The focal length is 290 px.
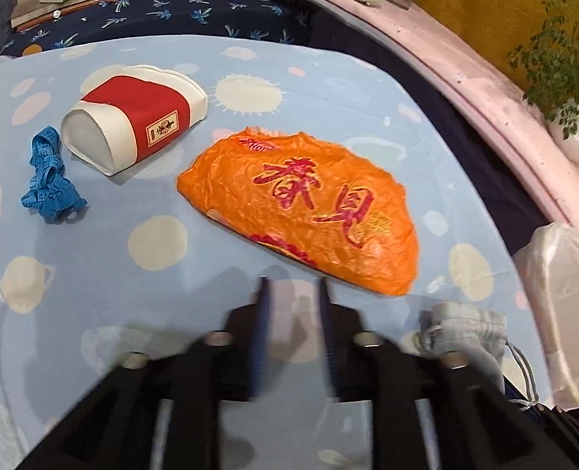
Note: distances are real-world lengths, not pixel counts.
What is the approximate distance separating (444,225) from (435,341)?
106 mm

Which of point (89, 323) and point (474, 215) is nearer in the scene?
point (89, 323)

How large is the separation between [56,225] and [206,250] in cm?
9.7

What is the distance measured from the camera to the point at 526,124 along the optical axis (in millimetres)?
405

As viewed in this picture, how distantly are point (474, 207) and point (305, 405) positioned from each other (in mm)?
237

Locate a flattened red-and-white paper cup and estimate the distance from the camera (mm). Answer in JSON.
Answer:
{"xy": [136, 118], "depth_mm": 137}

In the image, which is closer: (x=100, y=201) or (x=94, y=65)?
(x=100, y=201)

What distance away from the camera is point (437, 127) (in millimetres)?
513

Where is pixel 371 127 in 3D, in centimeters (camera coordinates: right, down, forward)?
(7.9, -10.2, 25.2)

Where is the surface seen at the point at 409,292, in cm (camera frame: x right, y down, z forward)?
(7.6, 3.8, 16.9)

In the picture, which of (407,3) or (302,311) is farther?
(407,3)

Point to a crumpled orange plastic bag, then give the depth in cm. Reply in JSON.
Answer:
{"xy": [306, 206], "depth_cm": 13.1}

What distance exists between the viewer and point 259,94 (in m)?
0.230

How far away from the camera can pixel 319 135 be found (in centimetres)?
22.1

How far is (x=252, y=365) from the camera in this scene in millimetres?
74

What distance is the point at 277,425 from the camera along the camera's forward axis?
113 mm

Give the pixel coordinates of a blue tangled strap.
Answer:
[47,178]

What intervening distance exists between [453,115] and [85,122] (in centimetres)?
57.3

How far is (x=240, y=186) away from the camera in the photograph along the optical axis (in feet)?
0.451

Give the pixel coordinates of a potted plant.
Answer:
(575, 132)

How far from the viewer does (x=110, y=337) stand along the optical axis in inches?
4.38
